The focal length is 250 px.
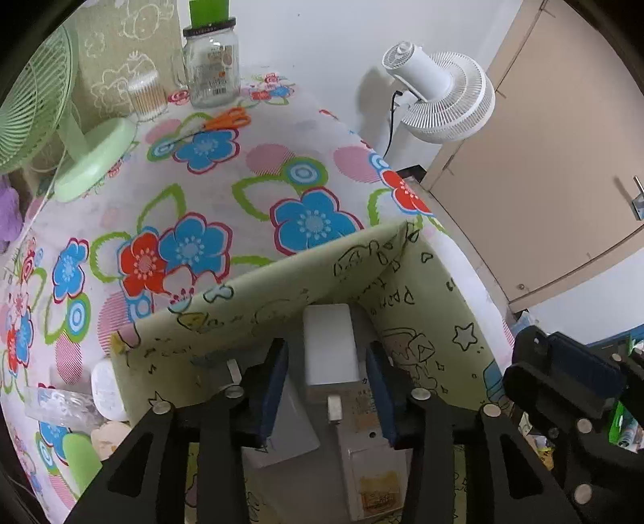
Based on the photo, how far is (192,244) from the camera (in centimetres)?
19.6

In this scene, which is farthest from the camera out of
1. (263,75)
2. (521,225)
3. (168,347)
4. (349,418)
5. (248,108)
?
(521,225)

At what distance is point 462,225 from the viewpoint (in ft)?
3.824

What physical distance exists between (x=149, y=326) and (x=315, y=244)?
15.4 cm

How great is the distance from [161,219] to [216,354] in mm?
160

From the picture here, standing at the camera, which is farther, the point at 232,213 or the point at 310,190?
the point at 310,190

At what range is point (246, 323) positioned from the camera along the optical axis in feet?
0.358

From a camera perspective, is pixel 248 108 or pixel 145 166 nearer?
pixel 145 166

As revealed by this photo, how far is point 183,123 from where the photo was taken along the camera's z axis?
0.837ft

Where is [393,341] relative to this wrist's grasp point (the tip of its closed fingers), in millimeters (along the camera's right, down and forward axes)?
(44, 3, 20)

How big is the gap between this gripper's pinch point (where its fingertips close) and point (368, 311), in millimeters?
56

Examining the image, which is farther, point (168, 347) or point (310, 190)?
point (310, 190)

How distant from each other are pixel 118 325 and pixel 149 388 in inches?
5.19

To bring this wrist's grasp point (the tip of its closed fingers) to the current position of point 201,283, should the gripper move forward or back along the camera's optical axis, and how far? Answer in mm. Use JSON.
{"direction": "forward", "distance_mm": 55}

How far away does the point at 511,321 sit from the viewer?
1039mm

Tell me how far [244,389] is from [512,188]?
1.197 meters

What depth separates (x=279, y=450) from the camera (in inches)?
4.68

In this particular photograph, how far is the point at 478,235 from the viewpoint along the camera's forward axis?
1.099 m

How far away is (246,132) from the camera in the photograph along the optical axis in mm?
256

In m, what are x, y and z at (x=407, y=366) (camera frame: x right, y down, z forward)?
(0.053, 0.054, 0.146)

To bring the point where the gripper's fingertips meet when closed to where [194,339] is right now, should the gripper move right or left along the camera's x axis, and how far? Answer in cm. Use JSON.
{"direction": "left", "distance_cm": 5.8}

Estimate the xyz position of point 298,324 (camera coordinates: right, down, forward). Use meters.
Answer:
(-0.017, 0.027, 0.153)

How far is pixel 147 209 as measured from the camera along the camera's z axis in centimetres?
20.2

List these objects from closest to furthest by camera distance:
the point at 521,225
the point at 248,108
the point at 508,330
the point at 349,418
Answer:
the point at 349,418
the point at 508,330
the point at 248,108
the point at 521,225

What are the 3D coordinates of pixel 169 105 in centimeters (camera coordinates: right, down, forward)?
(-25.9, -29.3, 27.3)

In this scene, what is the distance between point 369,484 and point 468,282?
203 millimetres

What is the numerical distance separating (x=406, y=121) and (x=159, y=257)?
61.0 cm
